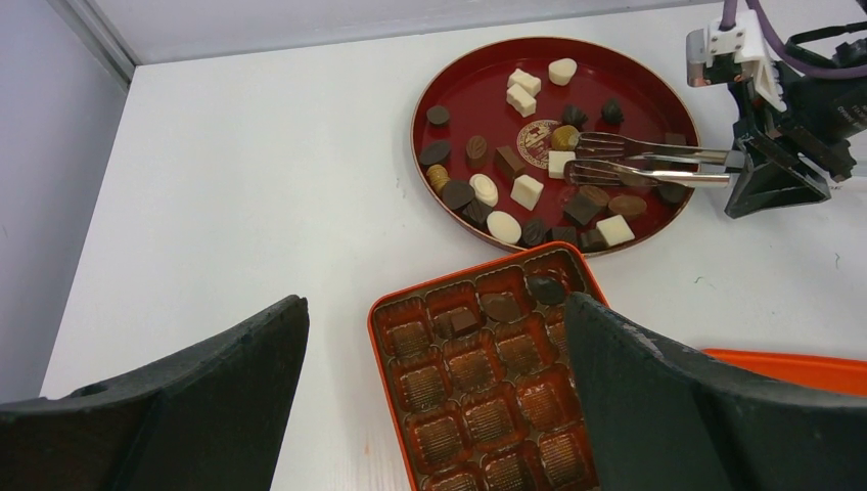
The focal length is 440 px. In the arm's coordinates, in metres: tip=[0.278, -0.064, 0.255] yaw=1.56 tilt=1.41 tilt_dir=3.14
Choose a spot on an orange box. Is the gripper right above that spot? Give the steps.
Orange box: at (476, 378)
Where the gripper would land: (450, 417)
Gap right in the picture ~ 0.023 m
Gap up in the picture ~ 0.029 m
Picture right, in the arm's axes = (cos(yaw), sin(yaw)) = (cos(1.56), sin(1.56)) = (0.011, 1.000)
Picture up, in the arm's axes = (-sin(yaw), cos(yaw)) = (-1.000, 0.011)
Move = gap right * picture right + gap up * picture up = 0.023 * (0.011, 1.000) + 0.029 * (-1.000, 0.011) = (-0.029, 0.023) m
Goal = tip + move = (0.278, -0.064) + (-0.029, 0.023) = (0.249, -0.041) m
Length of the move = sqrt((-0.029)**2 + 0.023**2) = 0.037 m
Lined up (within 0.02 m)? 0.037 >= 0.02, so no
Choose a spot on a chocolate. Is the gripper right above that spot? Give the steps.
Chocolate: at (510, 164)
Where the gripper would land: (450, 417)
Gap right in the picture ~ 0.065 m
Gap up in the picture ~ 0.239 m
Picture right, in the arm's axes = (cos(yaw), sin(yaw)) = (cos(1.56), sin(1.56)) = (0.011, 1.000)
Picture up, in the arm's axes = (-sin(yaw), cos(yaw)) = (-1.000, 0.011)
Move = gap right * picture right + gap up * picture up = 0.065 * (0.011, 1.000) + 0.239 * (-1.000, 0.011) = (-0.238, 0.068) m
Goal = tip + move = (0.278, -0.064) + (-0.238, 0.068) = (0.040, 0.004) m
Length of the move = sqrt((-0.238)**2 + 0.068**2) = 0.248 m
Lined up (within 0.02 m)? 0.248 >= 0.02, so no
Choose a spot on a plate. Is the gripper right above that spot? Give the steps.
Plate: at (467, 87)
Where the gripper would land: (450, 417)
Gap right in the picture ~ 0.027 m
Gap up in the picture ~ 0.370 m
Picture right, in the arm's axes = (cos(yaw), sin(yaw)) = (cos(1.56), sin(1.56)) = (0.011, 1.000)
Picture up, in the arm's axes = (-sin(yaw), cos(yaw)) = (-1.000, 0.011)
Move = gap right * picture right + gap up * picture up = 0.027 * (0.011, 1.000) + 0.370 * (-1.000, 0.011) = (-0.370, 0.031) m
Goal = tip + move = (0.278, -0.064) + (-0.370, 0.031) = (-0.092, -0.033) m
Length of the move = sqrt((-0.370)**2 + 0.031**2) = 0.371 m
Lined up (within 0.02 m)? 0.371 >= 0.02, so no
